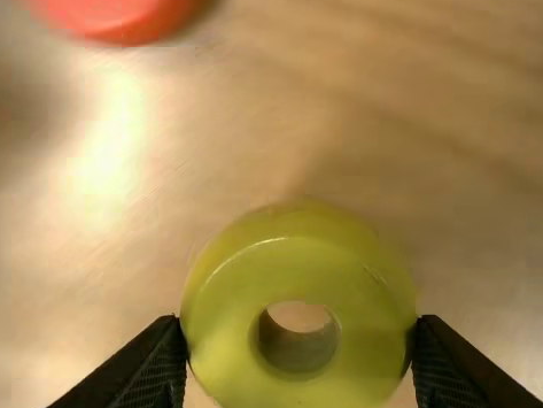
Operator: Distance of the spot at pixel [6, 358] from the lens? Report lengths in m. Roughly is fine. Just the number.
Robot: 0.16
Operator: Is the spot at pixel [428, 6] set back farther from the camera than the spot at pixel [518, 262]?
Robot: No.
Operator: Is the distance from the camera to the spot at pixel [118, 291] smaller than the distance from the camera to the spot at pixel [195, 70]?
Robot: No.
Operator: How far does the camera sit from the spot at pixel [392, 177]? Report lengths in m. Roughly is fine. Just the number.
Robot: 0.12
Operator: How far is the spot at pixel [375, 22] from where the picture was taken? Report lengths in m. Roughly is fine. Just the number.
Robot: 0.11
